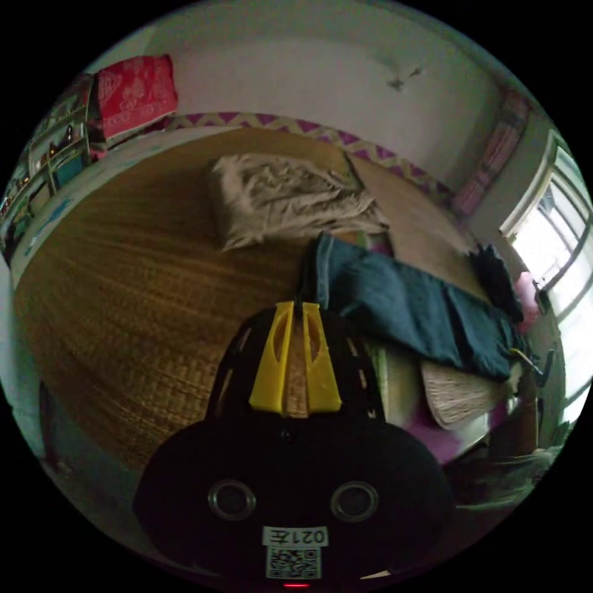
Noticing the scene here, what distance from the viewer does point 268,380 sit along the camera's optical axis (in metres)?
0.070

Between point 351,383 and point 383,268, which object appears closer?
point 351,383

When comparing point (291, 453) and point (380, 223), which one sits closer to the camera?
point (291, 453)

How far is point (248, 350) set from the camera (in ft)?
0.272

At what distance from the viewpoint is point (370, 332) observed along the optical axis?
0.896 feet

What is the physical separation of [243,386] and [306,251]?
279 mm

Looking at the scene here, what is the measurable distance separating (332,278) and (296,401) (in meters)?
0.198

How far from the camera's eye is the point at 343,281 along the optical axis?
11.71 inches

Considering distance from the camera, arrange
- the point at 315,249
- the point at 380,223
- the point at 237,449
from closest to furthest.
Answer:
1. the point at 237,449
2. the point at 315,249
3. the point at 380,223

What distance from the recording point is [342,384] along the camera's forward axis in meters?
0.069

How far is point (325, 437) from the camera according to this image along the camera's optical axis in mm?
45

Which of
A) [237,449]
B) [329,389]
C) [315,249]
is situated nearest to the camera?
[237,449]

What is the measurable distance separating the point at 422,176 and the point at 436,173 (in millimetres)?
197

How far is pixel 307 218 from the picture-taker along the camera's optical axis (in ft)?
1.112

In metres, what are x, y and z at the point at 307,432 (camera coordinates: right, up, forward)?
(0.002, -0.042, 0.047)

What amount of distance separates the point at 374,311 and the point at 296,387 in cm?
17.8

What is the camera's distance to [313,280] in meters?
0.268

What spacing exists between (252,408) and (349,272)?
288 millimetres

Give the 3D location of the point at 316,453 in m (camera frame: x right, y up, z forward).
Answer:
(0.005, -0.046, 0.041)

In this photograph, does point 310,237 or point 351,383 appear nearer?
point 351,383

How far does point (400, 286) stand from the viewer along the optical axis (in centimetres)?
35.6

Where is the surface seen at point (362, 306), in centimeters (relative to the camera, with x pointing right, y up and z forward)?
(10.1, -0.8, 27.9)
